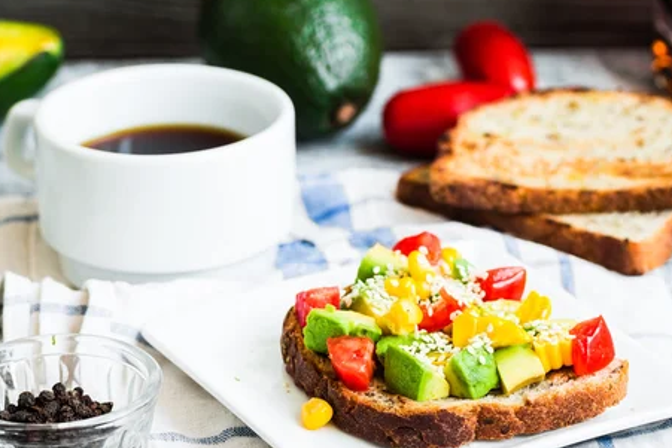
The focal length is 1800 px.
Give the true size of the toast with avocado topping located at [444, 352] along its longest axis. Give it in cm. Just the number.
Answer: 12.1
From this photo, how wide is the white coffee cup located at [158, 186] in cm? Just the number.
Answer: 11.3
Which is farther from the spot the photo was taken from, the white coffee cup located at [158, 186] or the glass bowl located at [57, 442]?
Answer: white coffee cup
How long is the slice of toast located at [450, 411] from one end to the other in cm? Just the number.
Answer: 11.0
